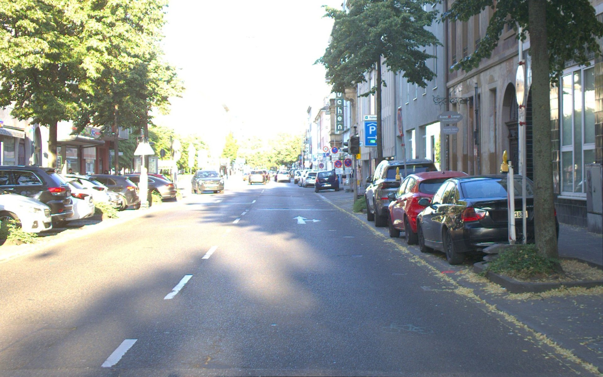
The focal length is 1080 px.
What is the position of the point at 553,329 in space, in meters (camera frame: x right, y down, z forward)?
(2.46, 1.39, 10.45)

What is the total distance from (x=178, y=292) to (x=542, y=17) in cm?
588

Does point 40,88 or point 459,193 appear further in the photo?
point 40,88

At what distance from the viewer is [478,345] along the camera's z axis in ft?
31.4

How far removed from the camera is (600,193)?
71.9 feet

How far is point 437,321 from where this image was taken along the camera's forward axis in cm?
1109

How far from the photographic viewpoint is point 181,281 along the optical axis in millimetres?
14982

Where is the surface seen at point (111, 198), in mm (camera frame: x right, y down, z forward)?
(-6411, 474, 36799)

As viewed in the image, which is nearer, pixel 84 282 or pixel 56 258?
pixel 84 282

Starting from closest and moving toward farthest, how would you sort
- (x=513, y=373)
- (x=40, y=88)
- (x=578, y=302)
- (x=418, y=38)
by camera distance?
(x=513, y=373), (x=578, y=302), (x=40, y=88), (x=418, y=38)

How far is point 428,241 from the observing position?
20.2 meters

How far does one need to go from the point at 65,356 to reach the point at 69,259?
1056cm

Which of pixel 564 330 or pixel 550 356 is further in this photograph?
pixel 564 330

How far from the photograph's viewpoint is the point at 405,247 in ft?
70.6

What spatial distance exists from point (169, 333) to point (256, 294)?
3444 millimetres

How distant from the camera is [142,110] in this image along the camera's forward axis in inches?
2412

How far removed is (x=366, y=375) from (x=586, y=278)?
6.82 meters

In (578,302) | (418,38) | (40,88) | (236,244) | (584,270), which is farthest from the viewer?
(418,38)

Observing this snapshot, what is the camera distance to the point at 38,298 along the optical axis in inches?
524

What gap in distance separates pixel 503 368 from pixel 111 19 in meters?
26.2

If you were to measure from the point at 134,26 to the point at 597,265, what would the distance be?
20.8 meters

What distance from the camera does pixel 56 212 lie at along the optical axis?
25.4m

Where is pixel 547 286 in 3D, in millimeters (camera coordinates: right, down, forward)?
(2939, 1197, 12763)
